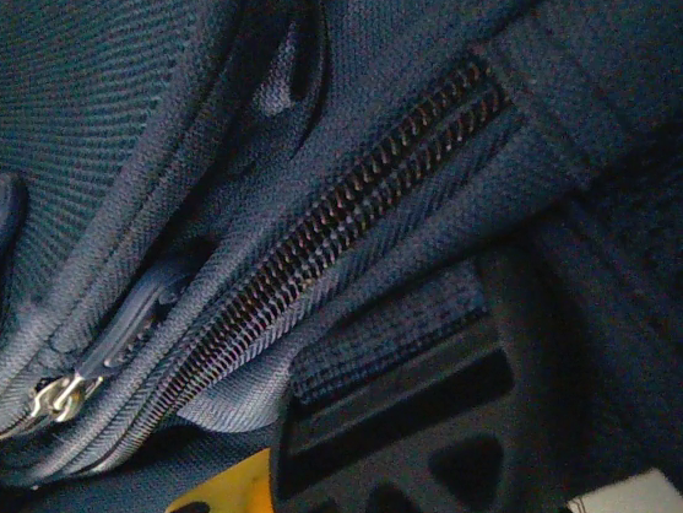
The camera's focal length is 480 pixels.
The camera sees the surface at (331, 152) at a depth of 8.0 cm.
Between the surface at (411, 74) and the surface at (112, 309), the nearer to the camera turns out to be the surface at (411, 74).
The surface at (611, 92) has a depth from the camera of 6.4 cm.
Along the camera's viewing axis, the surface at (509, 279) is 6.9 cm out.
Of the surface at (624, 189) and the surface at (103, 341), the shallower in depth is the surface at (624, 189).
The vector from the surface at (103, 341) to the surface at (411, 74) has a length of 8.6 cm.
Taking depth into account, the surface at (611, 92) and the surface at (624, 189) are 1.4 cm apart.
